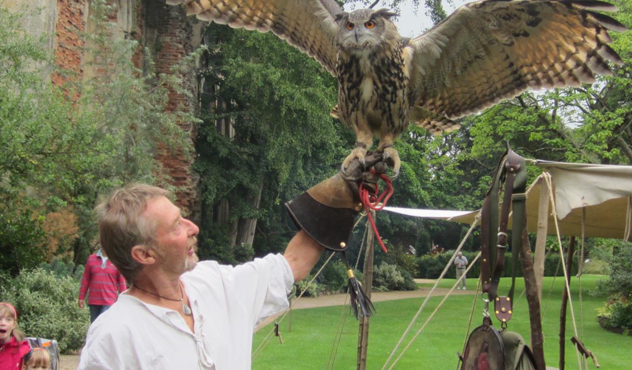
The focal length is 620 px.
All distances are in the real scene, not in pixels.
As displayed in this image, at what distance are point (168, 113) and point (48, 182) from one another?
5.24 m

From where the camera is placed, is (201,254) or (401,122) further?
(201,254)

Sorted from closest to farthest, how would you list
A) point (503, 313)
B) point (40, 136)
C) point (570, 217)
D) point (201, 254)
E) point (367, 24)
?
point (503, 313) < point (367, 24) < point (570, 217) < point (40, 136) < point (201, 254)

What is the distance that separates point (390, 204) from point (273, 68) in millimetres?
8626

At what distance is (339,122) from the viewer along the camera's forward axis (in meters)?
16.4

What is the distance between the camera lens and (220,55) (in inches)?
602

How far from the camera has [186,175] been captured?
1352 centimetres

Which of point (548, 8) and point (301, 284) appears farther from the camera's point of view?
point (301, 284)

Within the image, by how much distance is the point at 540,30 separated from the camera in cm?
304

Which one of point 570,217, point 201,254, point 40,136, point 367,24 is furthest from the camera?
point 201,254

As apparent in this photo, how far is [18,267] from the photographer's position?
25.0 ft

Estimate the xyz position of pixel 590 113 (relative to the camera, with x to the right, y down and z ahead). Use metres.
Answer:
(6.18, -1.61, 13.91)

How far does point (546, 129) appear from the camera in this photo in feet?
47.8

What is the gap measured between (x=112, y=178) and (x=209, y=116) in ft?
16.9

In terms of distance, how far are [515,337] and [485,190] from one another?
1608 centimetres

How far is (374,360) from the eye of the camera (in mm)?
7312

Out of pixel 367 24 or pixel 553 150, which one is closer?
pixel 367 24

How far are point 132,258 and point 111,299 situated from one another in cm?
432

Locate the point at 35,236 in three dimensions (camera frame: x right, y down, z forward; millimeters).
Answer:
(-3477, 636, 7668)

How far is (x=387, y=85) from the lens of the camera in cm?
296

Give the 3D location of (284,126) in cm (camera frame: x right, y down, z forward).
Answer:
(-69, -129, 1355)

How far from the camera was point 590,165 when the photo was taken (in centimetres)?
377

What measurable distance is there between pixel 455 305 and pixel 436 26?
38.5 feet
